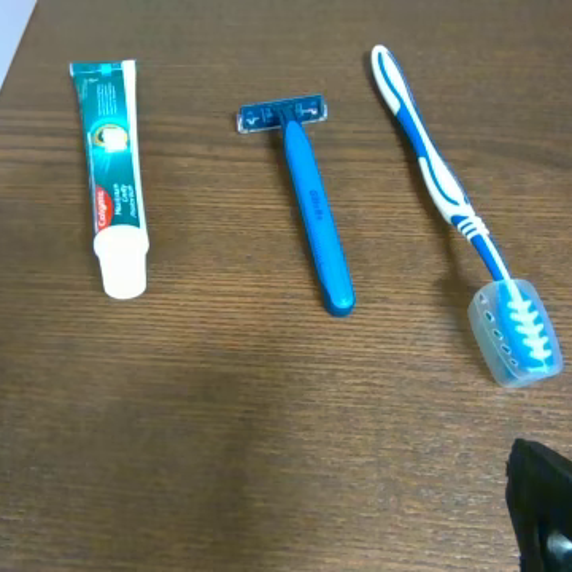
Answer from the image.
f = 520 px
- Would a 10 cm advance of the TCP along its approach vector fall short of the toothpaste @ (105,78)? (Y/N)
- Y
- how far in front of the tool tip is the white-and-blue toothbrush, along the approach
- 8.1 cm
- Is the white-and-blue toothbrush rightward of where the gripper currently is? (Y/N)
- Y
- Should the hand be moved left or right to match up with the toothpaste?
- Left
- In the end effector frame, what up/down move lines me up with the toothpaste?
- 5.8 cm up
